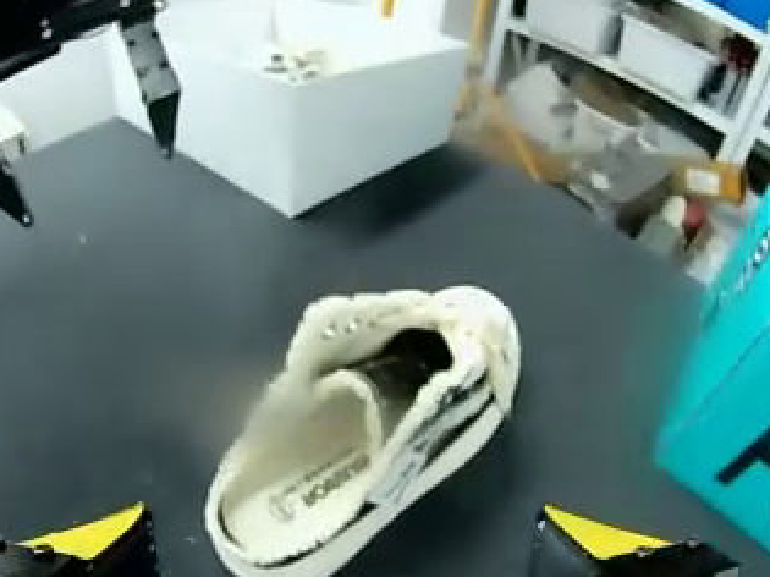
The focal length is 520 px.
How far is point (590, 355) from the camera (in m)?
0.41
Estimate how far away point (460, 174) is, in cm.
59.1
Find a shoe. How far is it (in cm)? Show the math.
Position in the image: (367, 431)
Edge pixels: (288, 343), (418, 499)
Apparent size = √((418 - 288)² + (499 - 343)²) = 203 px
True size ≈ 11.5 cm
Depth = focal length · true size / apparent size = 520 · 11.5 / 203 = 29.5 cm
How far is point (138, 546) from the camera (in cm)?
9.2
